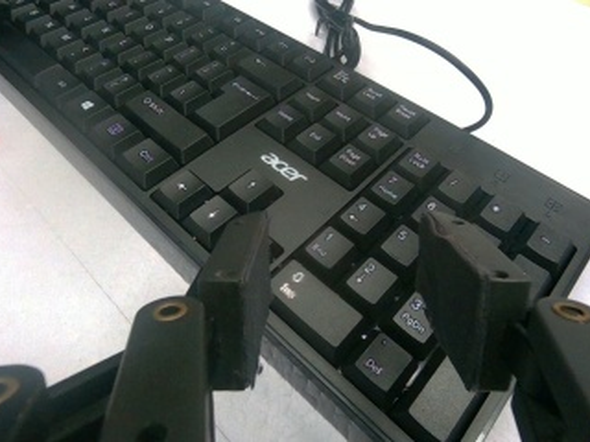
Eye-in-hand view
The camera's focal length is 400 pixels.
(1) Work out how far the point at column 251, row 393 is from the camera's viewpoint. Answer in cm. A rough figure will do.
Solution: 13 cm
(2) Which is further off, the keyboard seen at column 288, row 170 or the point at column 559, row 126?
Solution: the point at column 559, row 126
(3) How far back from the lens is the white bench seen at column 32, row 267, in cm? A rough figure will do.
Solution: 16 cm
